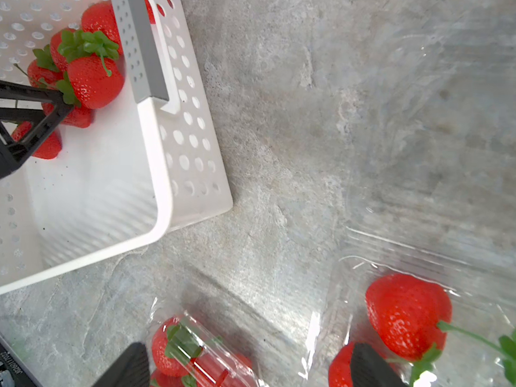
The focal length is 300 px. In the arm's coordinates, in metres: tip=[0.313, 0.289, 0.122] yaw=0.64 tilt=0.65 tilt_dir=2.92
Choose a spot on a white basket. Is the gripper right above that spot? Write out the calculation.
White basket: pixel (134, 181)
Spot straight below the gripper: (331, 276)
Offset right in the image ≈ -0.179 m
Offset up in the image ≈ 0.060 m
Image right, in the arm's axes = (cos(yaw), sin(yaw)) = (cos(0.64), sin(0.64)) = (0.802, 0.597)
Image up, in the arm's axes = (-sin(yaw), cos(yaw)) = (-0.597, 0.802)
Move = offset right × image right + offset up × image up = -0.179 × (0.802, 0.597) + 0.060 × (-0.597, 0.802) = (-0.179, -0.059) m
Goal = tip + move = (0.313, 0.289) + (-0.179, -0.059) = (0.134, 0.230) m
Length of the move = √((-0.179)² + (-0.059)²) = 0.188 m
Lined up (within 0.02 m)? 0.188 ≥ 0.02, so no
